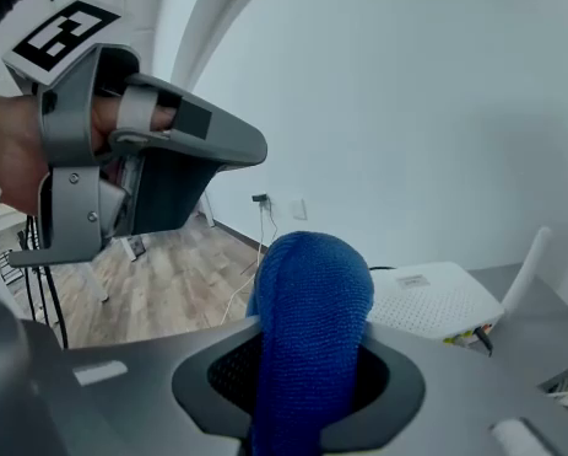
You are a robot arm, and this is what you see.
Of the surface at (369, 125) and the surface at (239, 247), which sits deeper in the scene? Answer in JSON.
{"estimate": "surface at (239, 247)"}
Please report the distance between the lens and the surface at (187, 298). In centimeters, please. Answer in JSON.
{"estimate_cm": 91.8}
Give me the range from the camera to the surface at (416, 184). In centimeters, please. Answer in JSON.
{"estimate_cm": 35.4}
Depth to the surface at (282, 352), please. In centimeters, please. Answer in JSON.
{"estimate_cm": 7.1}
